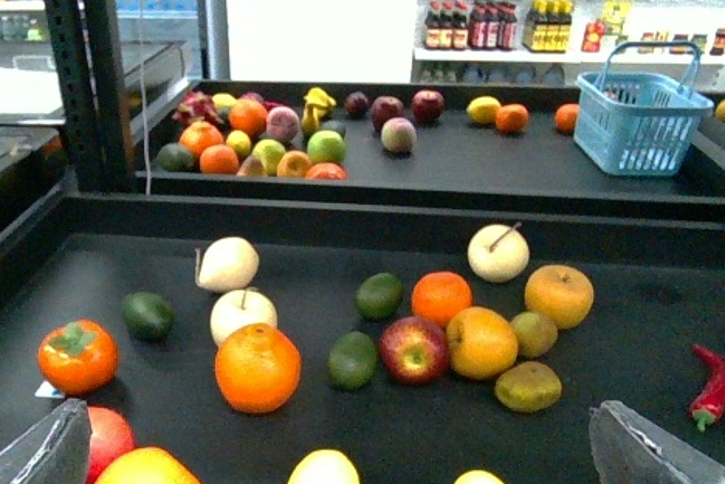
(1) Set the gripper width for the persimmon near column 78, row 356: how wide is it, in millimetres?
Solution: 87 millimetres
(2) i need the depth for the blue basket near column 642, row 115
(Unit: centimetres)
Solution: 146.0 centimetres
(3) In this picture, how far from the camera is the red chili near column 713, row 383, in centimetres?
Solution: 75.6 centimetres
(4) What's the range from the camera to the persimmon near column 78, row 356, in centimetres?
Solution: 71.0 centimetres
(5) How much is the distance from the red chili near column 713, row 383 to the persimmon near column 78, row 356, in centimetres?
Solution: 77.1 centimetres
